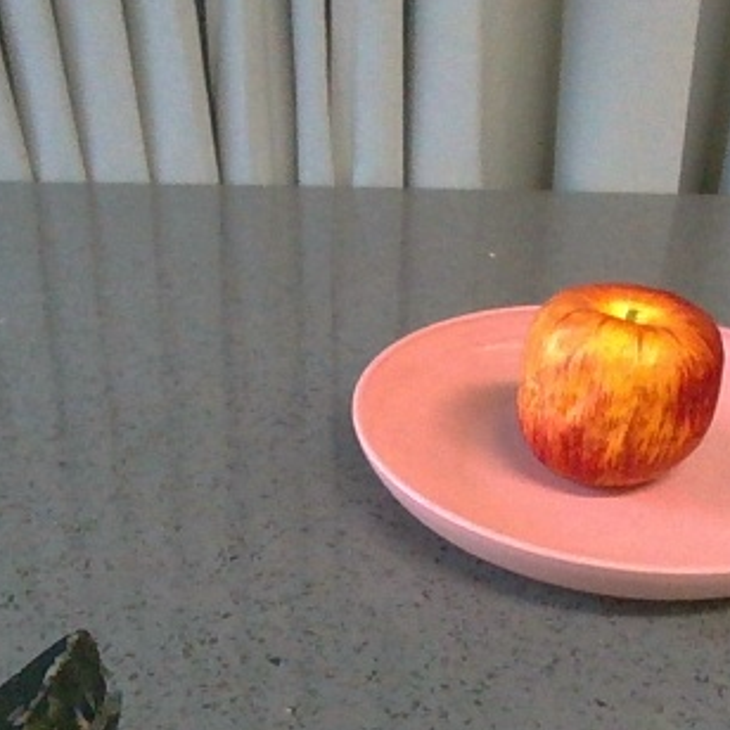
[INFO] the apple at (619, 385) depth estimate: 11.9 inches.
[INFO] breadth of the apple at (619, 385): 2.6 inches.
